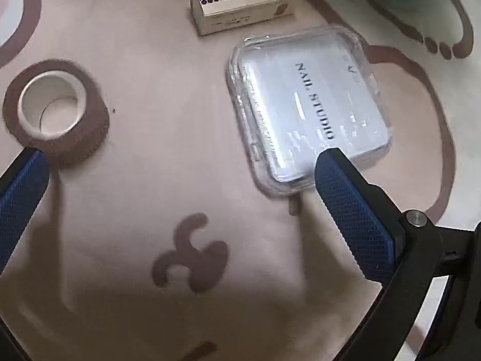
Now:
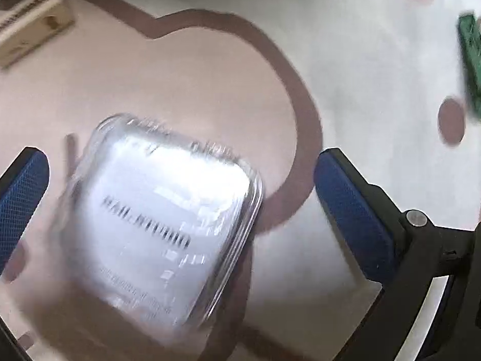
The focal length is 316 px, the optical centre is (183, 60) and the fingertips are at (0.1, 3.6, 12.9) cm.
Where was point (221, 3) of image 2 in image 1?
[409, 50]
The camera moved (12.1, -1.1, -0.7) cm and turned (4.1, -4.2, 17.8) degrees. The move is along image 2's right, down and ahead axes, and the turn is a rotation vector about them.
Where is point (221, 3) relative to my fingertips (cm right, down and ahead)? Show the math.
Same point in image 1: (409, 50)
Lens distortion: too large to triangulate
Depth by eye ~ 15.3 cm
Right of the camera = (x - centre x) * depth / focal length = (221 - 183) * 15.3 / 316 = 1.8 cm
Down from the camera = (y - centre y) * depth / focal length = (3 - 60) * 15.3 / 316 = -2.8 cm
Offset = (right, down, depth) - fingertips = (1.8, -2.8, 15.3) - (0.1, 3.6, 12.9) = (1.7, -6.4, 2.4) cm
Between the fingers? no
